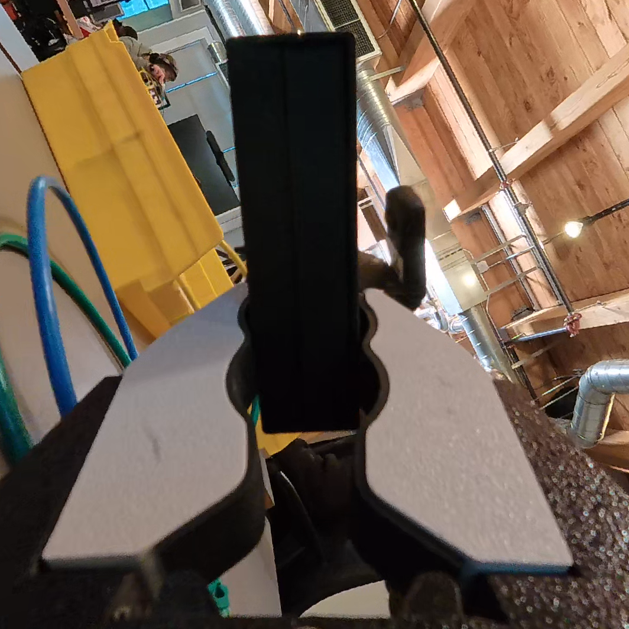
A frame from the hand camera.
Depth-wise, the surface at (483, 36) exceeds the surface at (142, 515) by three thousand six hundred eight millimetres.
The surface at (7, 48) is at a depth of four hundred seventy-nine millimetres.
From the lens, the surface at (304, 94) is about ninety-five millimetres away.
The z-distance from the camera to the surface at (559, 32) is three thousand seventy-nine millimetres.
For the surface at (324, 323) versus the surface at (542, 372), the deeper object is the surface at (542, 372).
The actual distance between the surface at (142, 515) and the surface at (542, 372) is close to five thousand seventy-six millimetres.
